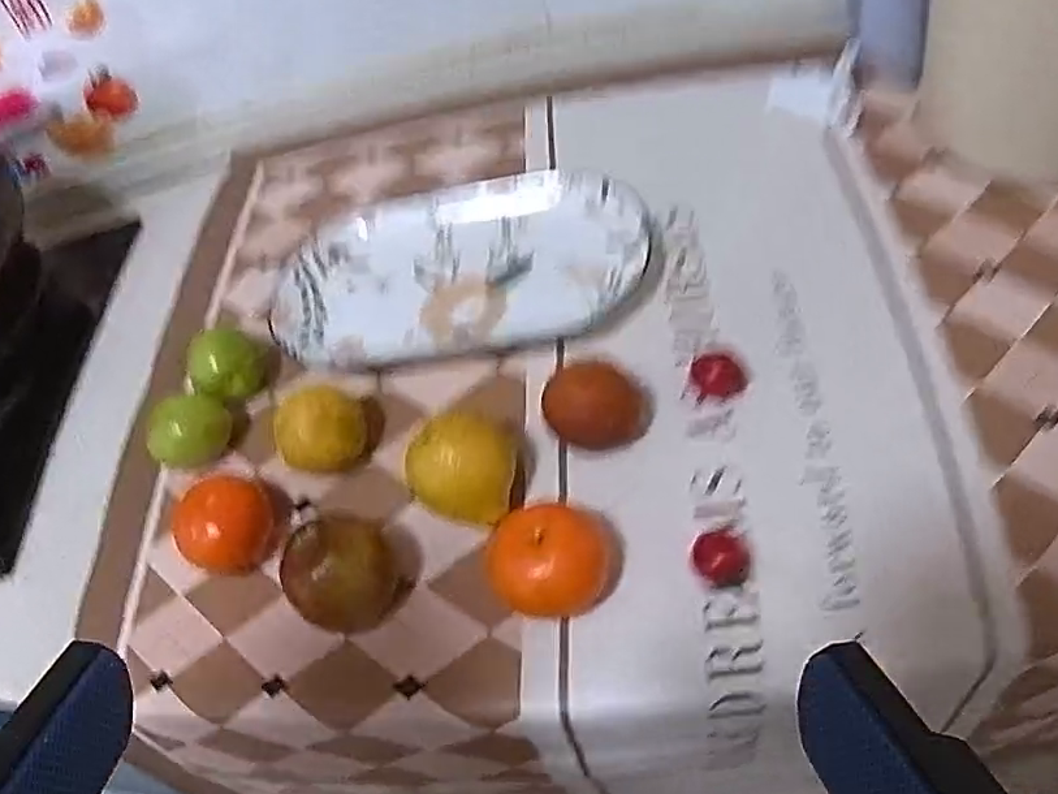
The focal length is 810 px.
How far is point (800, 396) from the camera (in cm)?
44.6
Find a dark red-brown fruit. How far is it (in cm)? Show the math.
Position in the image: (592, 402)
Opposite edges: (542, 406), (651, 406)
Apparent span = 651 − 542 = 109 px
Actual span ≈ 6.2 cm
Distance from the camera = focal length × actual span / apparent span = 810 × 6.2 / 109 = 46.1 cm
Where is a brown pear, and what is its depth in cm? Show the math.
Position in the image: (339, 572)
Opposite edges: (303, 523), (385, 619)
Apparent span = √((385 − 303)² + (619 − 523)²) = 126 px
Actual span ≈ 6.8 cm
Distance from the camera = focal length × actual span / apparent span = 810 × 6.8 / 126 = 43.7 cm
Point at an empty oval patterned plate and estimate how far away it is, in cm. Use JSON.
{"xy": [462, 287], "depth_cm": 56.4}
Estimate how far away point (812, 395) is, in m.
0.445
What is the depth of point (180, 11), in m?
0.647
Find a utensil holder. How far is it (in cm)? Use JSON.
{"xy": [1023, 50], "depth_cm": 39.6}
